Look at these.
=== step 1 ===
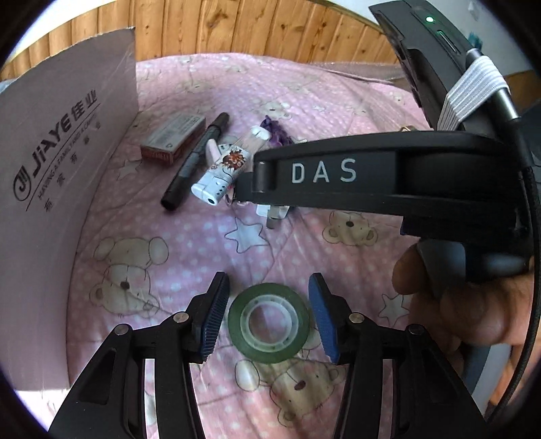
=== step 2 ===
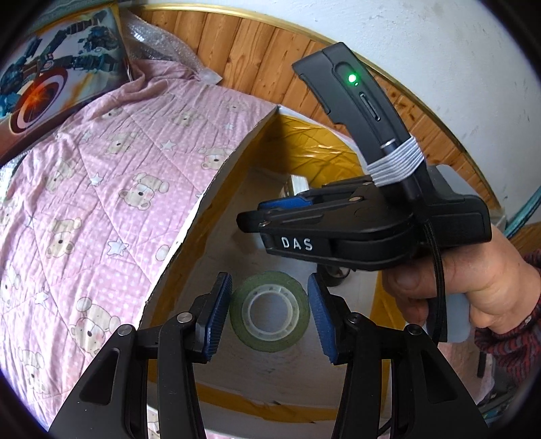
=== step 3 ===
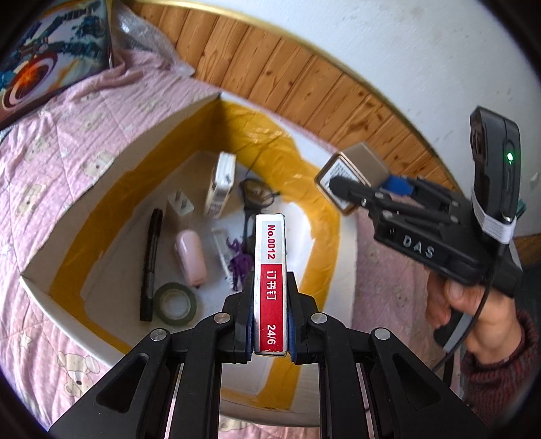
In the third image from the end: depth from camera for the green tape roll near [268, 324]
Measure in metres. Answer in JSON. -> {"answer_m": 0.115}
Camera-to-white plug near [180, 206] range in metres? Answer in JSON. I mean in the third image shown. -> {"answer_m": 0.218}
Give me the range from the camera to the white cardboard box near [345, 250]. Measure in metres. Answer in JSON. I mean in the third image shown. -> {"answer_m": 0.205}
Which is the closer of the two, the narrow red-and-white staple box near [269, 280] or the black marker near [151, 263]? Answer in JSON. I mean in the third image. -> {"answer": "narrow red-and-white staple box"}
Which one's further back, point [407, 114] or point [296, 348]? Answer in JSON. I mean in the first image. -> {"answer": "point [407, 114]"}
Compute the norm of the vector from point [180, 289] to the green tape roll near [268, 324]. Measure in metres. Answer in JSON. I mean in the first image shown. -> {"answer_m": 0.057}
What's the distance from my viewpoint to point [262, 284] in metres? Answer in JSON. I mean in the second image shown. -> {"answer_m": 0.116}
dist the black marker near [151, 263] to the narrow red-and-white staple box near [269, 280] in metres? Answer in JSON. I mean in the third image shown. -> {"answer_m": 0.167}
